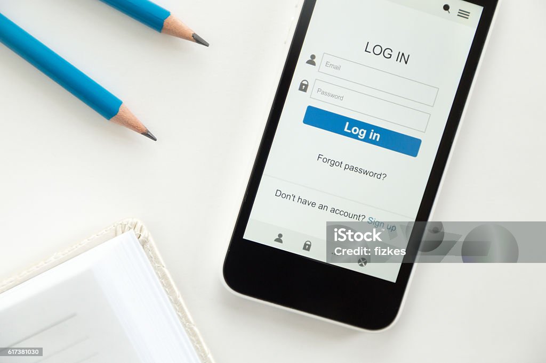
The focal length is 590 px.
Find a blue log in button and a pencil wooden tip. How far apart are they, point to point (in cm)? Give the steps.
Blue log in button: pixel (362, 131), depth ≈ 20.3 cm
Pencil wooden tip: pixel (131, 122), depth ≈ 19.5 cm
Offset in the image plane ≈ 7.8 cm
Depth offset = 20.3 - 19.5 = 0.8 cm
Straight-line distance = √(offset in the image plane² + depth offset²) = √(7.8² + 0.8²) = 7.8 cm
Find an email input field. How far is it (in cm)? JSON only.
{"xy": [379, 80], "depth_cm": 20.2}
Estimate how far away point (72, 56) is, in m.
0.200
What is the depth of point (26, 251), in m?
0.202
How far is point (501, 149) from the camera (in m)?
0.215
